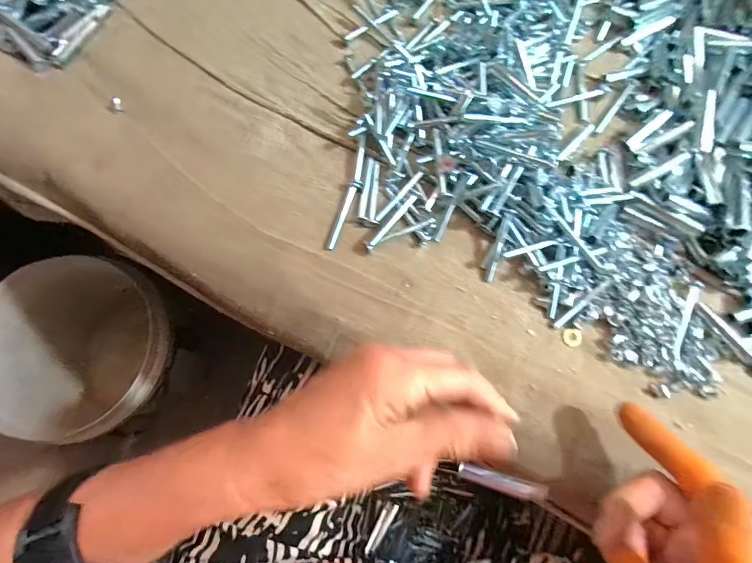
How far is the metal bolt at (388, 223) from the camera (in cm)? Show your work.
Edges: (415, 195), (367, 249)
Real size ~ 5.7 cm
Size in pixels = sqrt((415 - 367)**2 + (249 - 195)**2) = 72 px
Focal length ~ 400 px
Depth = focal length * real size / size in pixels = 400 * 5.7 / 72 = 31.7 cm
